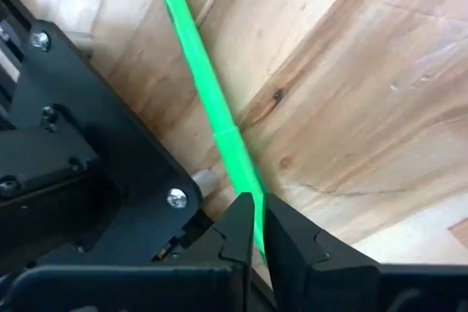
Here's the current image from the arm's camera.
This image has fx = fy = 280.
the green pen gripper-relative location:
left by 19 mm; up by 28 mm; forward by 23 mm
